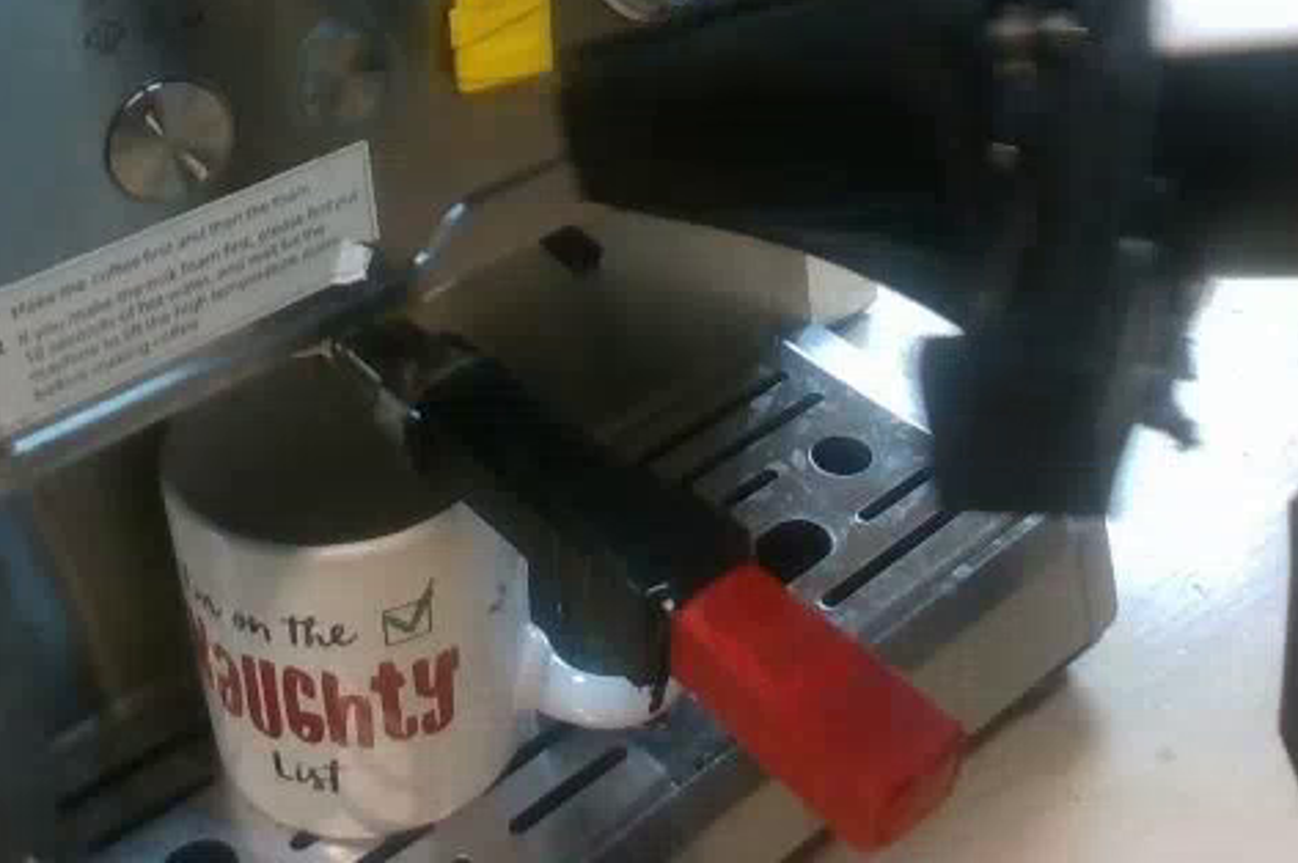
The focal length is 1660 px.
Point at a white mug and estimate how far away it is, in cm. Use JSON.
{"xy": [378, 663], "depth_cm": 36.4}
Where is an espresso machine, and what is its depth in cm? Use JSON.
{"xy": [147, 17], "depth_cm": 23.2}
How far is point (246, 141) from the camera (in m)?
0.252
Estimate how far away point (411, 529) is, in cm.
34.9
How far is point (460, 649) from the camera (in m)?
0.374
